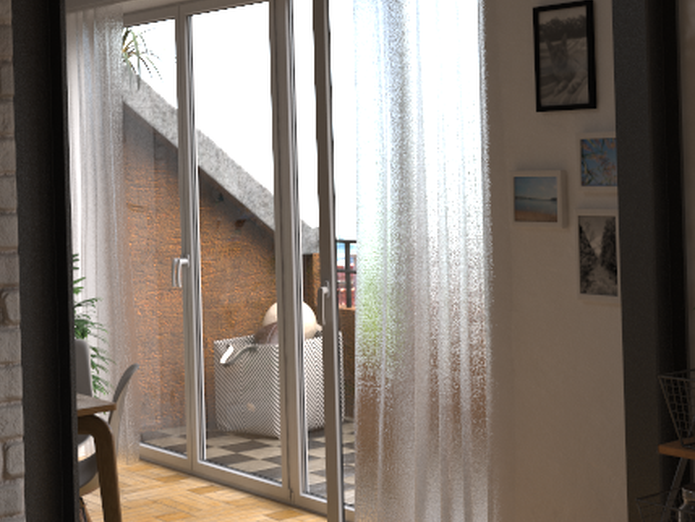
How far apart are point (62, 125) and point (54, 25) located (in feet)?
0.67

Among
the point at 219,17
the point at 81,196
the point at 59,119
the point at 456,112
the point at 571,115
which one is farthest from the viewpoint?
the point at 81,196

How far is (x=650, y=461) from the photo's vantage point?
158 inches

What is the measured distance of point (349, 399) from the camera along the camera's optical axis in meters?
5.27

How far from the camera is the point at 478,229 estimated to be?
4.79m

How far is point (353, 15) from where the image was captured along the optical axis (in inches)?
201

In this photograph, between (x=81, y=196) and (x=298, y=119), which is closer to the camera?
(x=298, y=119)

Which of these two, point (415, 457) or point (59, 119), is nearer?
point (59, 119)

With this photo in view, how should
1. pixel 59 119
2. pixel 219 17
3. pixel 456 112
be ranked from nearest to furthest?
pixel 59 119, pixel 456 112, pixel 219 17

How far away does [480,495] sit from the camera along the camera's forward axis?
4828 millimetres

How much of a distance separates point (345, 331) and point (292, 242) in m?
1.05

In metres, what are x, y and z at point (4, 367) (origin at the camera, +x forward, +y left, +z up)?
(2.81, 0.64, -0.19)

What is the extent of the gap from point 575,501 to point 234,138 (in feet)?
9.09

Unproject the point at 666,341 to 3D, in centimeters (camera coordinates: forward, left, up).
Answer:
(405, -91, -23)

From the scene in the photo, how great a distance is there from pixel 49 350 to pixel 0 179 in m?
0.42

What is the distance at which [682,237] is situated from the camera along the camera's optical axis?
400cm

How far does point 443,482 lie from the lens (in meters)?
4.93

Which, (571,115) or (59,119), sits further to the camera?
(571,115)

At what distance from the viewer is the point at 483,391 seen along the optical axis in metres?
4.81

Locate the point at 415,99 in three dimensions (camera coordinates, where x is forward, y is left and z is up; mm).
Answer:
(5025, -237, 565)

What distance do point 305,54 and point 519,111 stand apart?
5.59ft

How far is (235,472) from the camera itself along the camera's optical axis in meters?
6.75

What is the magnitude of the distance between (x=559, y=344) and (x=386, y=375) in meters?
0.76
